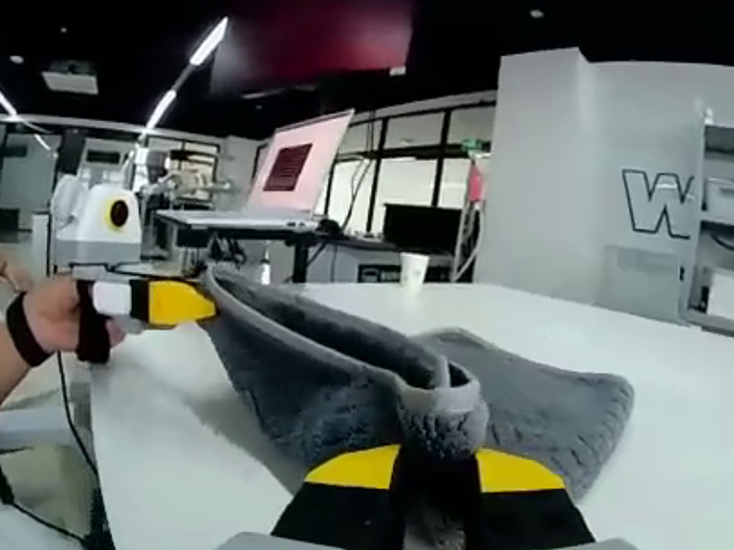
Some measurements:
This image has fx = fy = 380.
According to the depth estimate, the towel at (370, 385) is 15 centimetres from the camera.
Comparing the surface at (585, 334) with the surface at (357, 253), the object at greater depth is the surface at (357, 253).
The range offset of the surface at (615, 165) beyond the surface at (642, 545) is 219 centimetres.
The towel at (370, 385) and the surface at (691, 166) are 293 centimetres apart.
